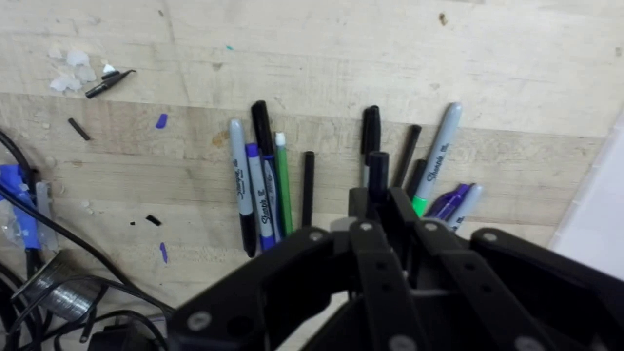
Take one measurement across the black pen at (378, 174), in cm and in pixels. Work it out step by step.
Actual span: about 2.5 cm
Edges: (378, 151), (378, 204)
Span in pixels = 204 - 151 = 53 px
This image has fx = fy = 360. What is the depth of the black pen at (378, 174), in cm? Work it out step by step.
Distance = focal length * actual span / span in pixels = 360 * 2.5 / 53 = 17.0 cm
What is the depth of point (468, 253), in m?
0.105
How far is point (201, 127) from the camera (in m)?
0.294
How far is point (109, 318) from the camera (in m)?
0.379
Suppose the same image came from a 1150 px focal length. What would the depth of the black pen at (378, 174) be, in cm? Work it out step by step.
Distance = focal length * actual span / span in pixels = 1150 * 2.5 / 53 = 54.2 cm
